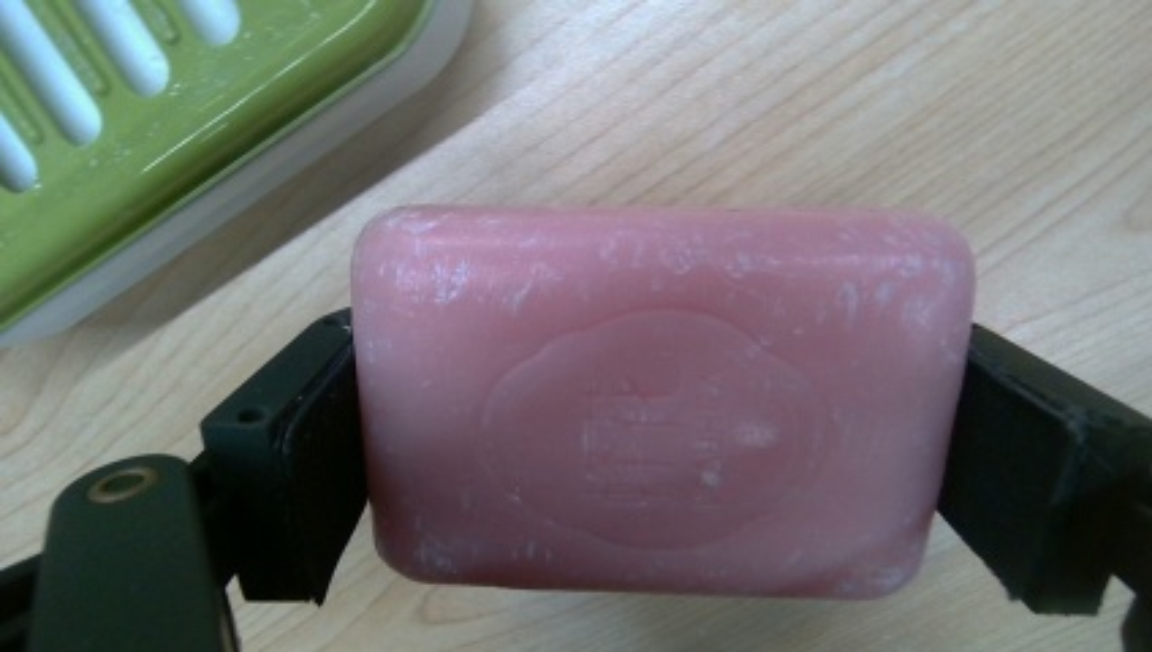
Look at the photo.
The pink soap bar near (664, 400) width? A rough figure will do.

5 centimetres

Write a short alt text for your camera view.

A black gripper holds a pink bar of soap above a light wood-grain surface, near a green and white slotted dish.

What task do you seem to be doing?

Moving a bar of soap

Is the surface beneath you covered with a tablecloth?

No, it's bare

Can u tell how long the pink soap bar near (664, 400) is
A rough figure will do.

7 centimetres

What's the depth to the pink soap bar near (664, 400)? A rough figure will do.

7 centimetres

